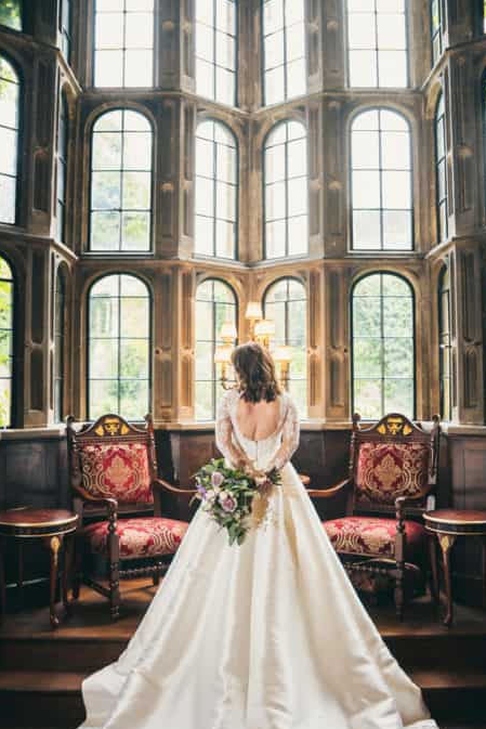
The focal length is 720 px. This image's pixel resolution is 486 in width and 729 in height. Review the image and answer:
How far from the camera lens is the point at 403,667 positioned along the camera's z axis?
396 centimetres

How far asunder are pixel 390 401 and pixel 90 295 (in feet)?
8.92

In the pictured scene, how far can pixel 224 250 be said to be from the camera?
656 cm

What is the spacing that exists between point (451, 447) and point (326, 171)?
2634 mm

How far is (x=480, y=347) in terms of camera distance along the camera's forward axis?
5233mm

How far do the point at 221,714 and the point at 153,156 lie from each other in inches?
184

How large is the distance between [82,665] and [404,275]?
390cm

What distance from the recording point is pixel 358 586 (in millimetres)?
4954

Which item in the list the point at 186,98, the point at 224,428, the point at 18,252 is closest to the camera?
the point at 224,428

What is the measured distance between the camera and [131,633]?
4.11 metres

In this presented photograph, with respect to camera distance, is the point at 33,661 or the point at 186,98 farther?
the point at 186,98

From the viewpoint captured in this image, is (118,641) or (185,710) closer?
(185,710)

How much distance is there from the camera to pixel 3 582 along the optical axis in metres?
4.25

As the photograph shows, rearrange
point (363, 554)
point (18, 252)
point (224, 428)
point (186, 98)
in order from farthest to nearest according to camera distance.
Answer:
point (186, 98), point (18, 252), point (363, 554), point (224, 428)

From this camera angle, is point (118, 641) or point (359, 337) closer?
point (118, 641)

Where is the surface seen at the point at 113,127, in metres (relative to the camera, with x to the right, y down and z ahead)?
(-1.15, -2.10, 6.28)

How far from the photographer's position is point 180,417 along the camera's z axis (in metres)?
6.03

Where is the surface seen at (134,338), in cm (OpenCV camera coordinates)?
(-93, -23, 617)

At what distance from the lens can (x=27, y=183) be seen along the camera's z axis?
5350 mm

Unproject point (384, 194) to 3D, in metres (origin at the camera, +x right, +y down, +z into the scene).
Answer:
(1.25, -1.50, 6.21)

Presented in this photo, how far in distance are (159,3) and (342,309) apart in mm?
3227

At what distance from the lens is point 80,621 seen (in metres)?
4.35

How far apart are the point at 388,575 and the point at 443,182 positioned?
10.7ft
